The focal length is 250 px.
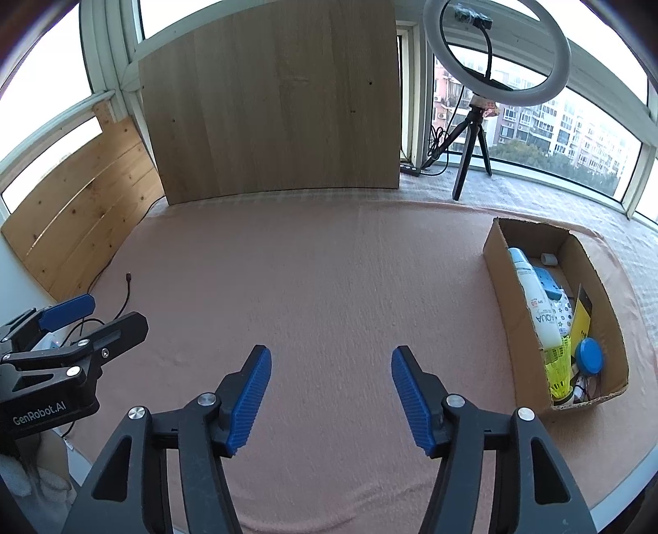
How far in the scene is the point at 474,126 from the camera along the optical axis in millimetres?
332

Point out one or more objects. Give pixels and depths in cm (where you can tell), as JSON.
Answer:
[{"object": "yellow shuttlecock", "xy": [559, 370]}, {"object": "cardboard box", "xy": [500, 263], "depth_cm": 25.1}, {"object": "tabletop", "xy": [329, 288], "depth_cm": 29.8}, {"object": "white bottle", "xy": [535, 304], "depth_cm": 19.5}, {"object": "blue lid", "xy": [589, 356]}, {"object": "ring light", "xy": [496, 49]}]

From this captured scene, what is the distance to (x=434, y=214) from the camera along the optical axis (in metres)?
0.369

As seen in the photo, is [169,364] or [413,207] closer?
[169,364]

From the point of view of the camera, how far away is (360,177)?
1.363ft

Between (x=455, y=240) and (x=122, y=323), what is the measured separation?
15.17 inches

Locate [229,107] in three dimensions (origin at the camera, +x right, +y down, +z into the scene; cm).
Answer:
(-17.7, -32.2, 34.4)

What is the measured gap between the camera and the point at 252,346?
259 millimetres

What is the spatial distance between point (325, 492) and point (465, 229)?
0.379 meters

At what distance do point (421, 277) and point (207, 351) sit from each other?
0.265 metres

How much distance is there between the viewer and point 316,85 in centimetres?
31.3

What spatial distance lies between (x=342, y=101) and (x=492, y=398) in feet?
1.473

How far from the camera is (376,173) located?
0.406 m

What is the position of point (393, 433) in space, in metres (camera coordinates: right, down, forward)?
(0.056, 0.127, 0.192)

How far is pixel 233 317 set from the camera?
0.285 meters

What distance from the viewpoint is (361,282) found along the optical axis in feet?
0.978

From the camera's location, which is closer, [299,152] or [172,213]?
[299,152]

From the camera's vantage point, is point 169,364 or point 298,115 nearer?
point 169,364
